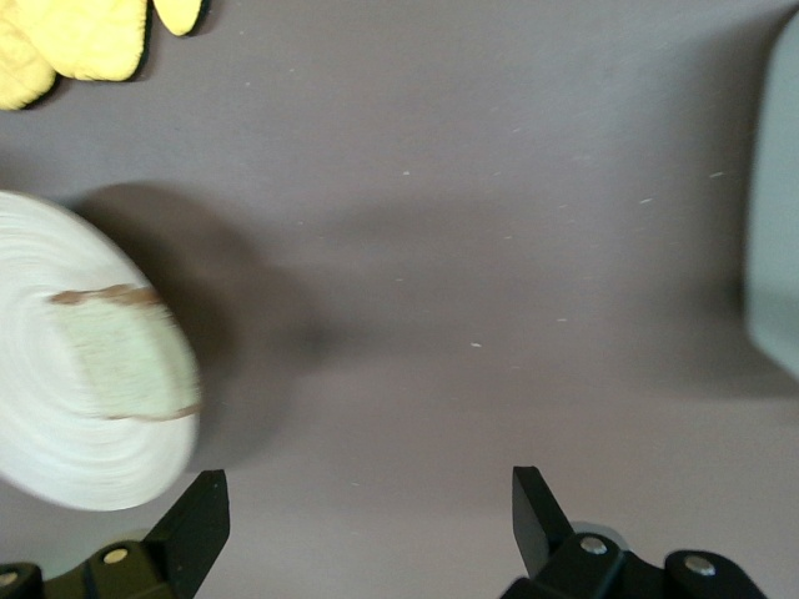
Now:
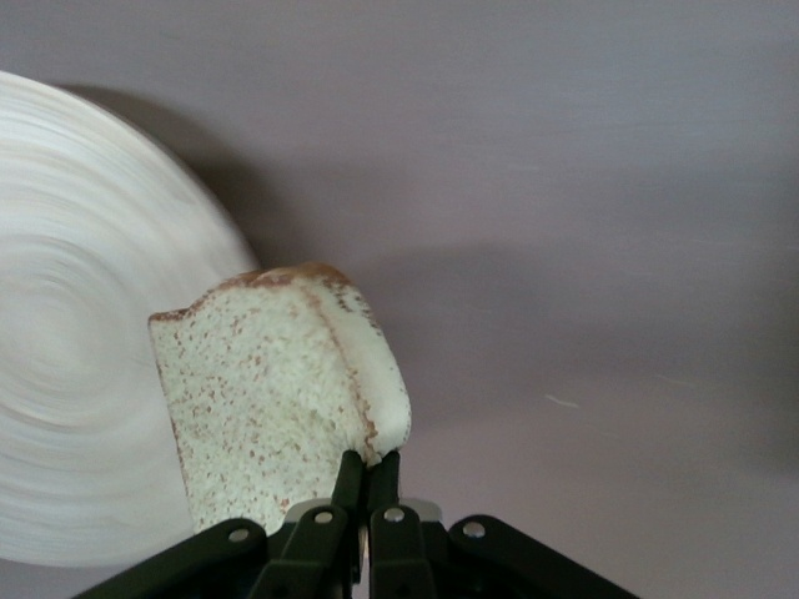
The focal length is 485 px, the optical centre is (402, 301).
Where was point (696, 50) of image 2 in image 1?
[492, 75]
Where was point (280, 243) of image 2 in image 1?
[248, 248]
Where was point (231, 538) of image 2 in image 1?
on the gripper
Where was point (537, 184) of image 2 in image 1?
[405, 184]
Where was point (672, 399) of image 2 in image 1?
[545, 333]
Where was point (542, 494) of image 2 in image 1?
[463, 418]
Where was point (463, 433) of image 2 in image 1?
[394, 373]
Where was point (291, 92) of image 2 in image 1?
[239, 150]
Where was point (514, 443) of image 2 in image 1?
[433, 378]
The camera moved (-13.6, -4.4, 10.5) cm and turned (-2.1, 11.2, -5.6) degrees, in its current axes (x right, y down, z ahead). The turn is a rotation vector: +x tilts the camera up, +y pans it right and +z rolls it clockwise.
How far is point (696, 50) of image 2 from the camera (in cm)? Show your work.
In image 1: (492, 75)
Lens distortion: small
Without the rotation = (492, 75) rotated by (2.1, -11.2, 5.6) degrees = (419, 63)
Disparity in x = 419 - 696 = -277 px
Pixels from centre = 419 - 402 = 17 px
Depth = (focal length * move right - pixels from centre * move ahead) / disparity = (485 * (-13.6) - 17 * 10.5) / (-277) = (-6596 - 178.5) / (-277) = -6774.5 / (-277) = 24.5 cm
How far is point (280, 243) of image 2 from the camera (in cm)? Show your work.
In image 1: (248, 248)
Lens distortion: small
Without the rotation = (248, 248) rotated by (2.1, -11.2, 5.6) degrees = (142, 203)
Disparity in x = 142 - 280 = -138 px
Pixels from centre = 142 - 402 = -260 px
Depth = (focal length * move right - pixels from centre * move ahead) / disparity = (485 * (-13.6) - (-260) * 10.5) / (-138) = (-6596 - (-2730)) / (-138) = -3866 / (-138) = 28.0 cm
